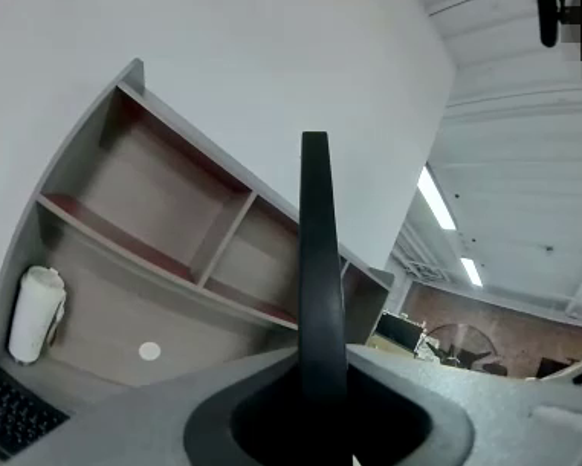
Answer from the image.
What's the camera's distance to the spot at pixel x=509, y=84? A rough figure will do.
101 centimetres
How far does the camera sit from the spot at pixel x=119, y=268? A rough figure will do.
44 centimetres
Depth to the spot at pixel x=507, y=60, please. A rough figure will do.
89 centimetres
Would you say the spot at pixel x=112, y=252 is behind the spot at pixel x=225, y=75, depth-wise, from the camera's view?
no
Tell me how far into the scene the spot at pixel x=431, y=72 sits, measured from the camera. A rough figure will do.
98 centimetres
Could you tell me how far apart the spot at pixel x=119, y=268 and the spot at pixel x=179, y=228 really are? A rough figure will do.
15 centimetres
